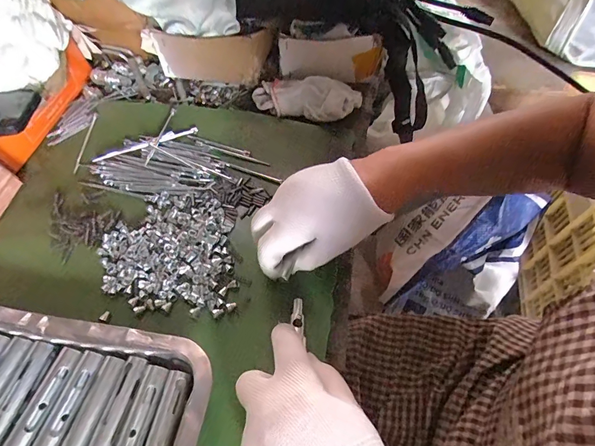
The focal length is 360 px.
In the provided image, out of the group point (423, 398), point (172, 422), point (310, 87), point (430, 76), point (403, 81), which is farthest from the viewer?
point (430, 76)

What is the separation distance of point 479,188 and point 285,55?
273 millimetres

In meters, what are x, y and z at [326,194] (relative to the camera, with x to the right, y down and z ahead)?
(0.022, -0.021, 0.271)

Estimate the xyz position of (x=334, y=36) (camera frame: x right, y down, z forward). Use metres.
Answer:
(0.043, -0.216, 0.415)

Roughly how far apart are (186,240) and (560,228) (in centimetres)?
60.5

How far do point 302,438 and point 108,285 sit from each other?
0.728 ft

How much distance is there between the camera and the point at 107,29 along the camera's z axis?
1.445ft

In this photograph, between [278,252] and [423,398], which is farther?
[423,398]

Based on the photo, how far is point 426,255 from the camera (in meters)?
0.516

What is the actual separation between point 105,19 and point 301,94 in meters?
0.251

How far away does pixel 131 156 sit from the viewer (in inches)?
15.86

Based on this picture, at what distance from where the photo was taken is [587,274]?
0.529 m

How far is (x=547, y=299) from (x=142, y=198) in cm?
66.6

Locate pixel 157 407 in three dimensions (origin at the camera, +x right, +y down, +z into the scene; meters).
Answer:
(-0.101, 0.133, 0.259)

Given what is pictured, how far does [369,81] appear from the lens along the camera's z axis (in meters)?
0.463

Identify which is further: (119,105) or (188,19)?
(119,105)

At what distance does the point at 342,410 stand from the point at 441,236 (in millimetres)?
366

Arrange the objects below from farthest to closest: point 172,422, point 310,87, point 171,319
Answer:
1. point 310,87
2. point 171,319
3. point 172,422

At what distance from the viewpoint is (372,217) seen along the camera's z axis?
11.00 inches

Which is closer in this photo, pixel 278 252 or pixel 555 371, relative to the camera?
pixel 555 371

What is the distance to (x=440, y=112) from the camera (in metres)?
0.635

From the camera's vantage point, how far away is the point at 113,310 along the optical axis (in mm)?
308

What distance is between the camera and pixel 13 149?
1.255ft
